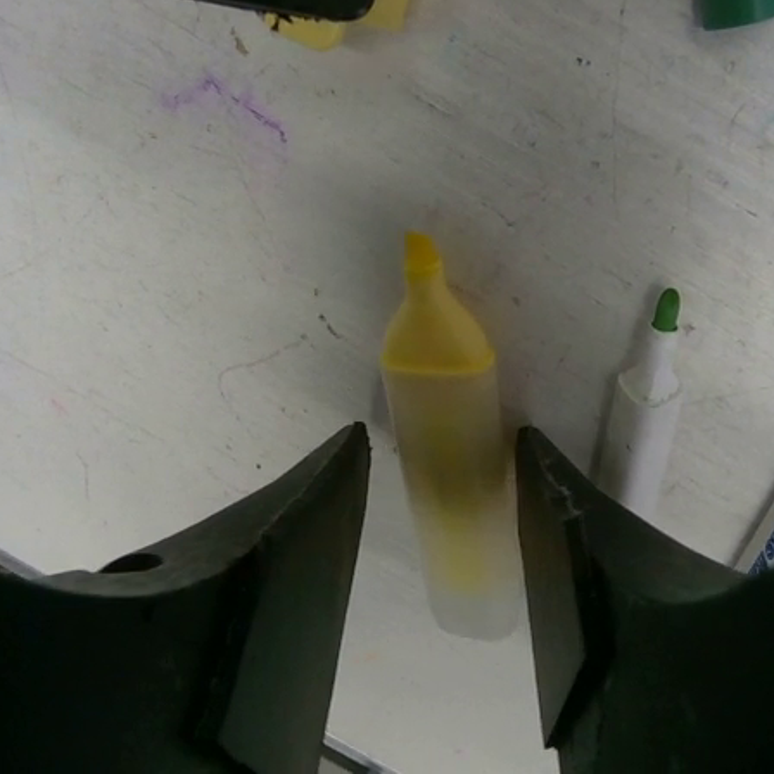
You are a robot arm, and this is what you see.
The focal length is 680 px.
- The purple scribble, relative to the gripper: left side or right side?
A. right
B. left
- B
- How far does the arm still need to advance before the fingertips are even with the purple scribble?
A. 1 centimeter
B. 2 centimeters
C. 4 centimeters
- C
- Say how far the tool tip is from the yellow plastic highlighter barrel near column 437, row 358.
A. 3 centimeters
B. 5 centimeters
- A
